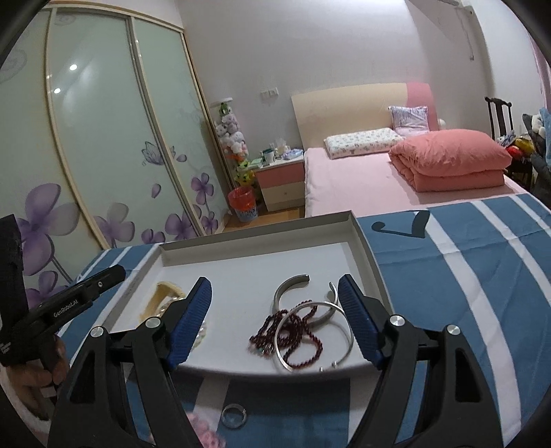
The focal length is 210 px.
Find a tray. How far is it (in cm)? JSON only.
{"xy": [245, 265], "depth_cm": 29.0}
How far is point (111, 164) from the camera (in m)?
0.890
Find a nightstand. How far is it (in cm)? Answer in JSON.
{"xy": [280, 179], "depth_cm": 187.6}
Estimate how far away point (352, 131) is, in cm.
178.2
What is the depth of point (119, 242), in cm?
91.0
